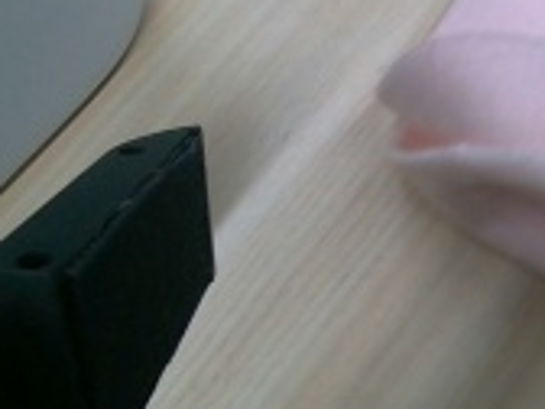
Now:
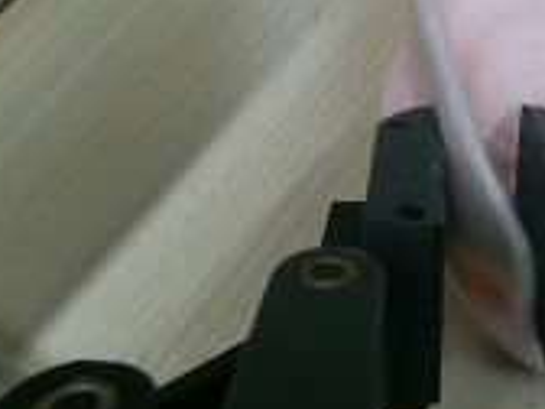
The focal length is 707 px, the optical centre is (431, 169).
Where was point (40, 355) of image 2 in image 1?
out of view
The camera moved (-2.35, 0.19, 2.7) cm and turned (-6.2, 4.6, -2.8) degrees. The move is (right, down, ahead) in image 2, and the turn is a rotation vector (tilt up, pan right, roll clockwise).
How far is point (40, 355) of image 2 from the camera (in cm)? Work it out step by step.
Same point in image 1: out of view, so can't triangulate
Depth by eye ≈ 11.0 cm
